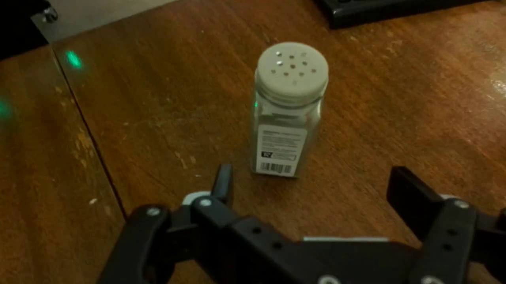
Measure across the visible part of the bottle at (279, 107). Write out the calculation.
Physical size ≈ 4.0 cm
Edges: (252, 104), (320, 113)
Apparent size = √((320 - 252)² + (113 - 104)²) = 69 px
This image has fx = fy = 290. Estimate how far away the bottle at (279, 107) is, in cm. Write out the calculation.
Depth = focal length × physical size / apparent size = 290 × 4.0 / 69 = 16.8 cm
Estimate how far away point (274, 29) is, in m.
0.333
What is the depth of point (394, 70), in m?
0.302
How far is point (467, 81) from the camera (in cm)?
29.6
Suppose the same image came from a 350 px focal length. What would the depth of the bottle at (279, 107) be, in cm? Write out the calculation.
Depth = focal length × physical size / apparent size = 350 × 4.0 / 69 = 20.3 cm
